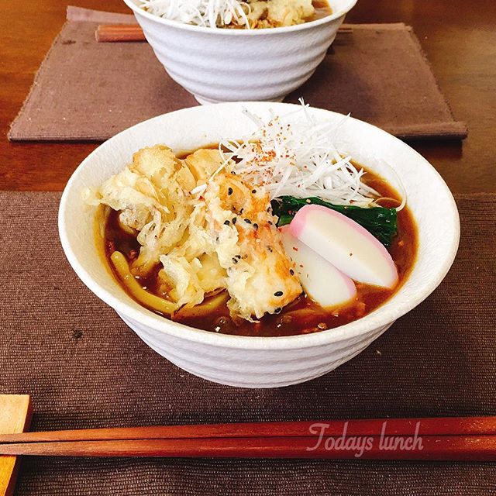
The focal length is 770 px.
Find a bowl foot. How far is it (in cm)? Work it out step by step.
Position in the image: (212, 101)
Opposite edges: (196, 100), (284, 98)
Size in the image = sqrt((284 - 196)^2 + (100 - 98)^2) = 88 px
Real size: about 7.0 cm
Depth = focal length * real size / size in the image = 770 * 7.0 / 88 = 61.2 cm
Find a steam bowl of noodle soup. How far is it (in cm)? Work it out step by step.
Position in the image: (263, 214)
Opposite edges: (59, 229), (456, 242)
Size in the image = sqrt((456 - 59)^2 + (242 - 229)^2) = 397 px
Real size: about 22.0 cm
Depth = focal length * real size / size in the image = 770 * 22.0 / 397 = 42.7 cm
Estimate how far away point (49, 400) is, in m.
0.424
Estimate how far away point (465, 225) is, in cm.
51.7
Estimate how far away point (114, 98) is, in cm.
62.4
